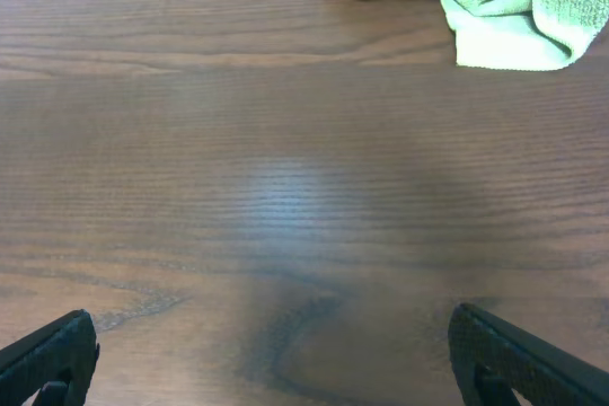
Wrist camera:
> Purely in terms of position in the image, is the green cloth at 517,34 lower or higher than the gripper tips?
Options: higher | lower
higher
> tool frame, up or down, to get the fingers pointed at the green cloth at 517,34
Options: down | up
up
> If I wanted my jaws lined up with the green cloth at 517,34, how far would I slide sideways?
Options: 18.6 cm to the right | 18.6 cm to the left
18.6 cm to the right
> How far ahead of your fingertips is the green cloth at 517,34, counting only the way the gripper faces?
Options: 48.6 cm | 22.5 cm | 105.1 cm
22.5 cm
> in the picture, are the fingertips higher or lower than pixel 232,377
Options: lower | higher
higher
